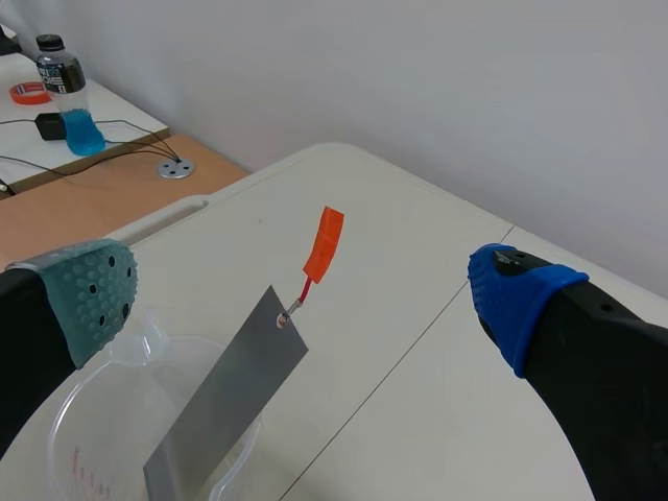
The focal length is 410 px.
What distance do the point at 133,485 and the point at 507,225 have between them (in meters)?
0.43

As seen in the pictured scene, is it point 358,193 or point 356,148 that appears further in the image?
point 356,148

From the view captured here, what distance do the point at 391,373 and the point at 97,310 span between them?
26.2 centimetres

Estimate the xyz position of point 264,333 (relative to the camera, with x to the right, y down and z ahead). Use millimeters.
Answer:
(-36, 41, 197)

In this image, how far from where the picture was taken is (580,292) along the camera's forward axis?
0.08 meters

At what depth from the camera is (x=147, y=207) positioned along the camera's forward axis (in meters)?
0.77

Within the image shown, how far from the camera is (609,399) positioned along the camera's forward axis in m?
0.07

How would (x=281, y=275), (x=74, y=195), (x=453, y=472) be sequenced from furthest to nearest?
1. (x=74, y=195)
2. (x=281, y=275)
3. (x=453, y=472)

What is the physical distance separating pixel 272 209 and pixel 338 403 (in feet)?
0.75

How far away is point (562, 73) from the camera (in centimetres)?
43.3

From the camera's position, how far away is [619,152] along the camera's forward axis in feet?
1.43

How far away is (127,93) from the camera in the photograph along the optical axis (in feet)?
3.40

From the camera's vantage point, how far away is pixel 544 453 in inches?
11.30

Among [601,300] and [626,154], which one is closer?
[601,300]

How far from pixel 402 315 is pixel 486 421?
0.353 ft

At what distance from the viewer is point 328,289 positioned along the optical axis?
0.38 m

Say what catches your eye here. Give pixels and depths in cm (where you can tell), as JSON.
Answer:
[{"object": "cream-white folding worktop", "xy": [419, 240], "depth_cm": 43.8}, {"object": "clear plastic beaker", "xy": [78, 459]}, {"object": "small orange handle", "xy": [325, 243]}]

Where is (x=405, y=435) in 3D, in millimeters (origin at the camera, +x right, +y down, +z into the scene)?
(47, 133, 288)
